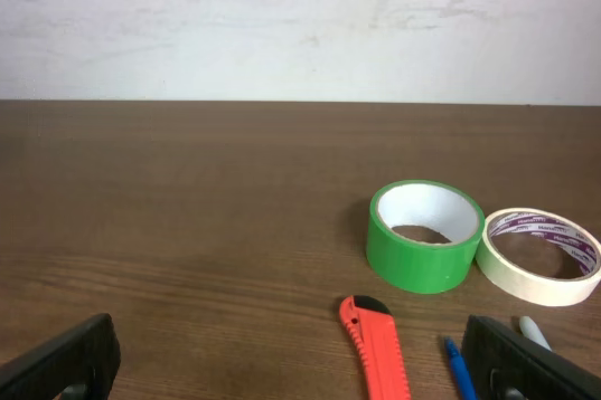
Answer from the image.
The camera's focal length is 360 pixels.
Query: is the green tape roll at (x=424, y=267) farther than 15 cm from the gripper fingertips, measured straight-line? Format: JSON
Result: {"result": true}
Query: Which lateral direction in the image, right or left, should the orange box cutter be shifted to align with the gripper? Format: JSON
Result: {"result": "left"}
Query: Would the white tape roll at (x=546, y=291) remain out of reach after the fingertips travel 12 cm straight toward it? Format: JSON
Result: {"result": true}
